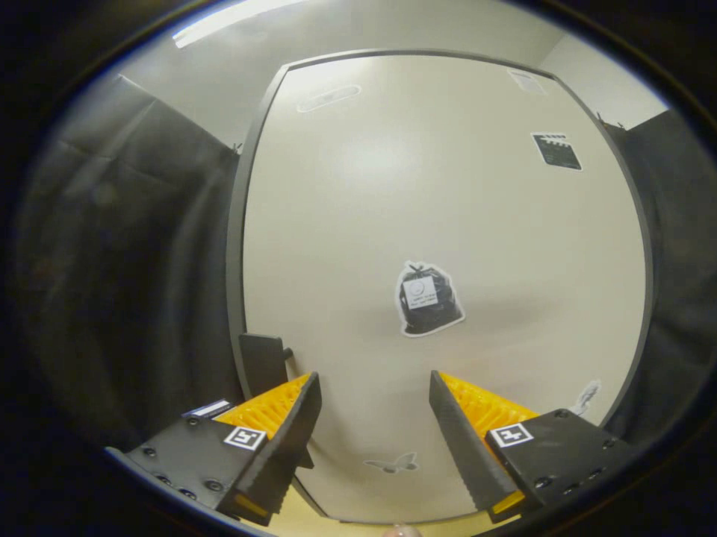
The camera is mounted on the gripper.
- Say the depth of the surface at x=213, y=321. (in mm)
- 731 mm
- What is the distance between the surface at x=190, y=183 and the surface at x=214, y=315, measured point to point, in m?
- 0.528 m
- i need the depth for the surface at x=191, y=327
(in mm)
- 629 mm
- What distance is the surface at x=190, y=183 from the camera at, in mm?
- 639 mm
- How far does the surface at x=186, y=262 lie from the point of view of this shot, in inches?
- 25.5 in
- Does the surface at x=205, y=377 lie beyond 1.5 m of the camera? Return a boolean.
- false
